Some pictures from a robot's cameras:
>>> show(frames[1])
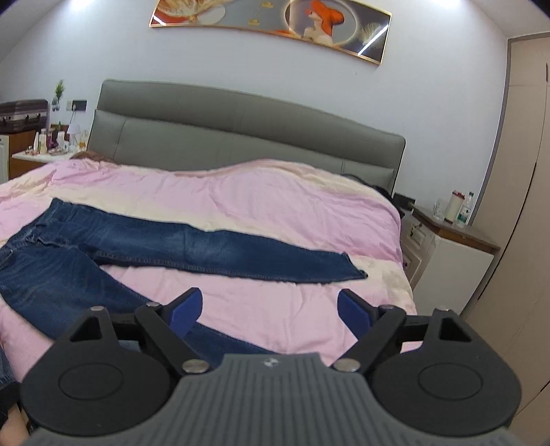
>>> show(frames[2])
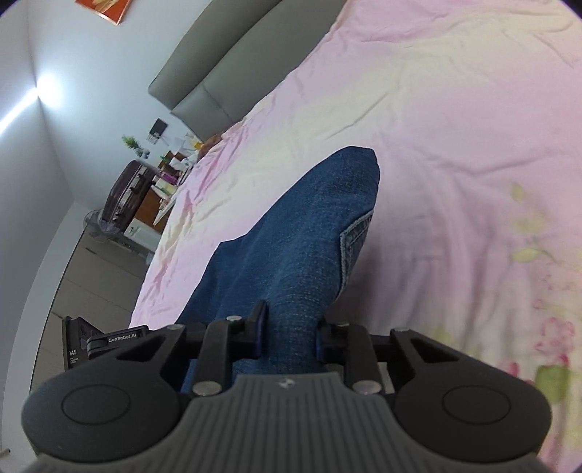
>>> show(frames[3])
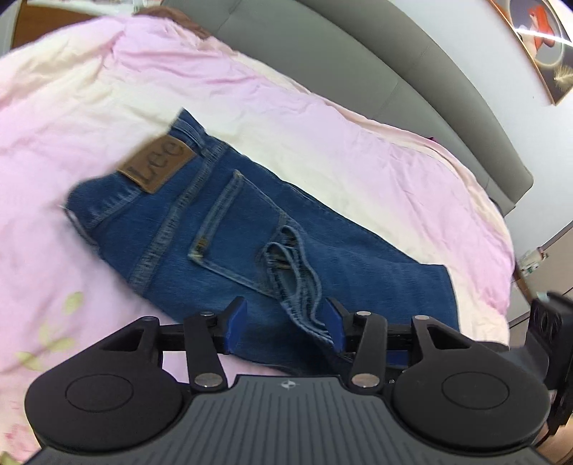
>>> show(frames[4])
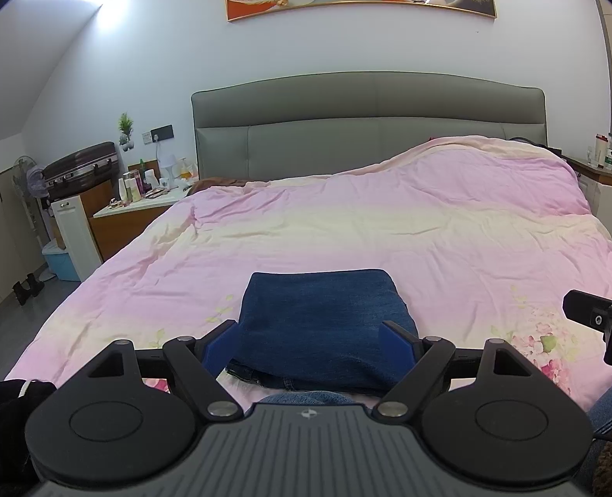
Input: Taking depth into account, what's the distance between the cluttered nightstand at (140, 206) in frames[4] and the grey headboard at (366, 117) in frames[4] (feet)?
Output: 3.9
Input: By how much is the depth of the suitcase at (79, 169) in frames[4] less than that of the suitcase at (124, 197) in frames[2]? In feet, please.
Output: 1.1
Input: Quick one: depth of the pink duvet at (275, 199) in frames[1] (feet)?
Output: 3.2
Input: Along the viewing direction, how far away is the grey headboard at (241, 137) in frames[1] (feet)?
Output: 4.1
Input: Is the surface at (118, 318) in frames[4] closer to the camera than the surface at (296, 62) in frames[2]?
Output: Yes
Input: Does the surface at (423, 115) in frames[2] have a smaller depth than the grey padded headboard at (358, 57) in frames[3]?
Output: Yes
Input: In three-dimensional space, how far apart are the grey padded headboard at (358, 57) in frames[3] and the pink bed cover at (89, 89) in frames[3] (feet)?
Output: 2.7
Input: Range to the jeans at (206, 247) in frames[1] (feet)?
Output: 2.3
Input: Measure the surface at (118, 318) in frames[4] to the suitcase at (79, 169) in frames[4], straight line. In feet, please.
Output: 4.6
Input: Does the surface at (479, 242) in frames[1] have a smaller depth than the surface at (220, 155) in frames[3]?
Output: No
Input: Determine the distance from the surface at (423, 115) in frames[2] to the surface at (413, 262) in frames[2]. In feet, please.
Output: 0.7
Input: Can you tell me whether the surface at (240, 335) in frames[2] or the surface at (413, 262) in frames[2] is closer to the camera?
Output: surface at (240, 335) in frames[2]
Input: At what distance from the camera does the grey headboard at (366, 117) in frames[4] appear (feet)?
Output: 3.9
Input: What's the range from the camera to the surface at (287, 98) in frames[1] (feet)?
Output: 4.3
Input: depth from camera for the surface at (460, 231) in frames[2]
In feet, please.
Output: 0.7
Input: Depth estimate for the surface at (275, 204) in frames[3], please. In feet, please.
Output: 1.1
